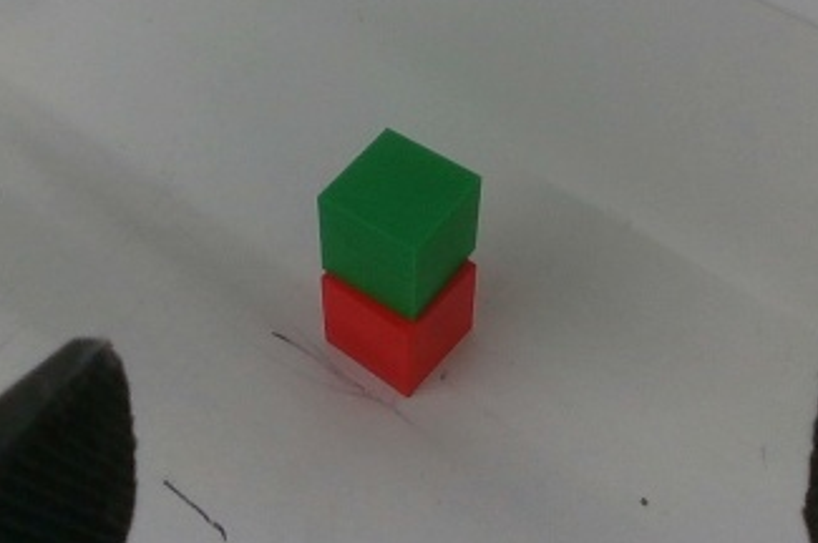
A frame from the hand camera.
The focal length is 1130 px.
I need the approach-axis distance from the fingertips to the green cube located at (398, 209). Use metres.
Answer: 0.311 metres.
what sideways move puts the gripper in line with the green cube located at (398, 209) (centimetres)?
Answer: Left: 1.3 centimetres.
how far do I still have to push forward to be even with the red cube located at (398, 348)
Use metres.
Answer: 0.326 metres.
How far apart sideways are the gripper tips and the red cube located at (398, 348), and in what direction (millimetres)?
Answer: Left: 14 millimetres.
